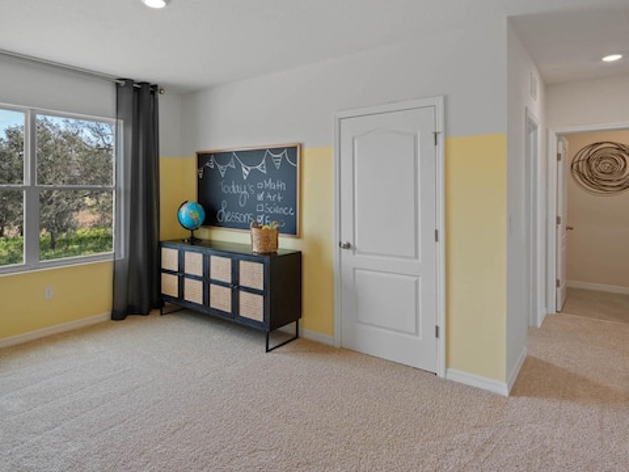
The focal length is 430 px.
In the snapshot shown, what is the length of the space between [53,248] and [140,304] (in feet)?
3.25

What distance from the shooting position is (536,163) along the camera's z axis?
4113 millimetres

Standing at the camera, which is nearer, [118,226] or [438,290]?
[438,290]

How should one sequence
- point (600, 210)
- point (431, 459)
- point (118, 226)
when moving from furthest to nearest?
point (600, 210)
point (118, 226)
point (431, 459)

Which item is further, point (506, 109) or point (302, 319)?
point (302, 319)

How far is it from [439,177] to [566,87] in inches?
93.3

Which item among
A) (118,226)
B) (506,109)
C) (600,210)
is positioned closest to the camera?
(506,109)

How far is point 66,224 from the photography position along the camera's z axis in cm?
403

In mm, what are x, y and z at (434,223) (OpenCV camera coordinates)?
(845, -88, 3080)

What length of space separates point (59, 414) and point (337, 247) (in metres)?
2.22

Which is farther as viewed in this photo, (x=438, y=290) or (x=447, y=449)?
(x=438, y=290)

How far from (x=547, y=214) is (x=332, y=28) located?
117 inches

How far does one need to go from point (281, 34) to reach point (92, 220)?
8.56 ft

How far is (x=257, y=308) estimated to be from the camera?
3.62 m

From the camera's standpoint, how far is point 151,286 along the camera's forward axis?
4.56m

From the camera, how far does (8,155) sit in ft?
11.9

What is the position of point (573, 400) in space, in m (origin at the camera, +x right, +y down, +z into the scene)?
(1.61, 1.03, 2.74)

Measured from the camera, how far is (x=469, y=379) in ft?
9.75

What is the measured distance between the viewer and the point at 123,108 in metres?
4.24

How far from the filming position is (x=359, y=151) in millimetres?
3415

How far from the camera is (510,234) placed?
289cm

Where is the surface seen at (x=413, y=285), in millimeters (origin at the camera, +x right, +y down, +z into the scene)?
(730, 363, 3223)

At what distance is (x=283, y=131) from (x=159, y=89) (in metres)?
1.59
